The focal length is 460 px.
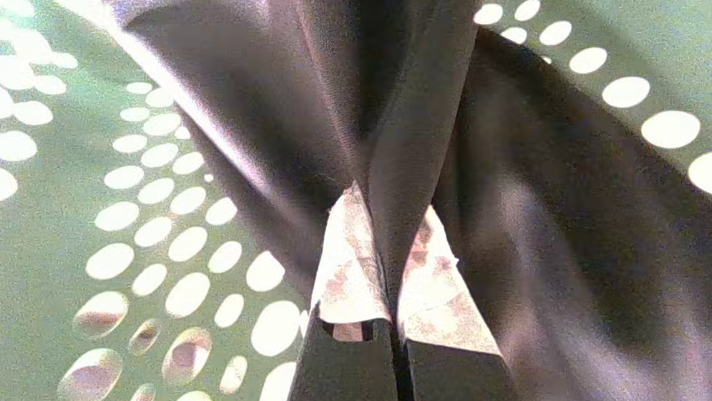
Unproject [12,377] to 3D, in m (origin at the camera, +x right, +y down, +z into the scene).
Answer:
(-0.130, 0.067, 0.169)

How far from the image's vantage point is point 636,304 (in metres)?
0.172

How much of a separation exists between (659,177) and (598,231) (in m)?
0.034

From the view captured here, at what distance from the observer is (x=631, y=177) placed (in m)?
0.194

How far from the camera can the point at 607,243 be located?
7.09 inches

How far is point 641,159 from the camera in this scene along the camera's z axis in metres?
0.193

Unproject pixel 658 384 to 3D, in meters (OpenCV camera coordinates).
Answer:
(0.106, 0.065, 0.164)

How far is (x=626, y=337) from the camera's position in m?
0.173

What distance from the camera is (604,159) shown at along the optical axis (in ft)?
0.647

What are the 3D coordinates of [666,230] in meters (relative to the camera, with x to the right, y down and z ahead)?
(0.116, 0.011, 0.178)

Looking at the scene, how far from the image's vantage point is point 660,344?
168mm

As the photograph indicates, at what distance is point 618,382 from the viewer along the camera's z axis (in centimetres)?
16.7

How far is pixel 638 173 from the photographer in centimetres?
19.4
